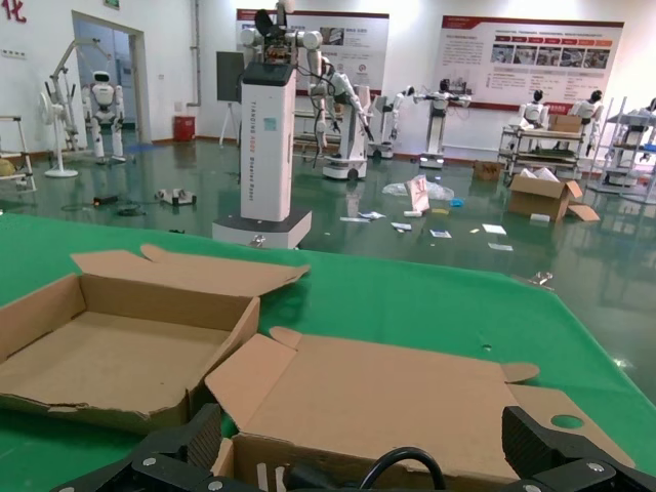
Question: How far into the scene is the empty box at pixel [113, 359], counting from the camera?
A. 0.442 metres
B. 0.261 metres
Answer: A.

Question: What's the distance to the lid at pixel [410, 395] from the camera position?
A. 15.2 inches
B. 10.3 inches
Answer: A.

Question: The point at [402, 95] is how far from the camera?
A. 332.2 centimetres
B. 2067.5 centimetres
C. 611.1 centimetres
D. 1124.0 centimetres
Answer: C.

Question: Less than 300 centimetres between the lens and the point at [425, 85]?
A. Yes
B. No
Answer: B.

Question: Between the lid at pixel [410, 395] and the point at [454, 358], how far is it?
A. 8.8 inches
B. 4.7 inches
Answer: B.

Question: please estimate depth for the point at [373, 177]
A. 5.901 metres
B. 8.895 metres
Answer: A.

